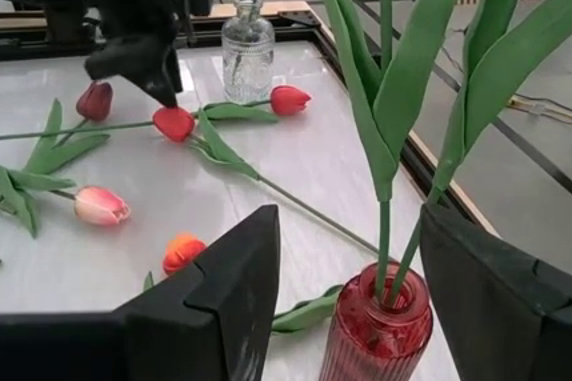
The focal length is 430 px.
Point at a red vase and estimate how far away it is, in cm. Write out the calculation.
Location: (378, 336)
Opposite edges: (333, 319), (428, 341)
Span in the image = sqrt((428 - 333)**2 + (341 - 319)**2) = 98 px
True span ~ 4.7 cm
Distance = focal length * true span / span in the image = 430 * 4.7 / 98 = 20.6 cm
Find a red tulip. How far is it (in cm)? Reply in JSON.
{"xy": [174, 121], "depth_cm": 47.4}
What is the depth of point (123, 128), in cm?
50.0
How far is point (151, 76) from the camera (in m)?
0.426
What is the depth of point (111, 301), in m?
0.331
